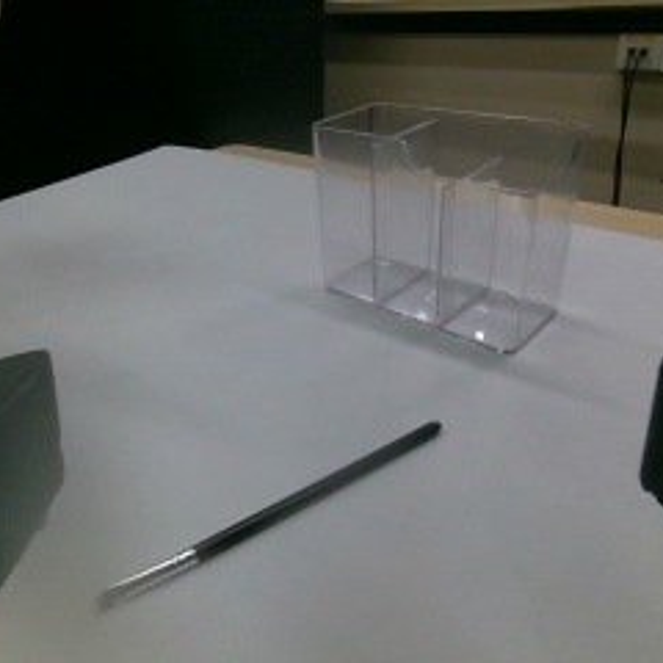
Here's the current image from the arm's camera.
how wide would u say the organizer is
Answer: About 0.130 m
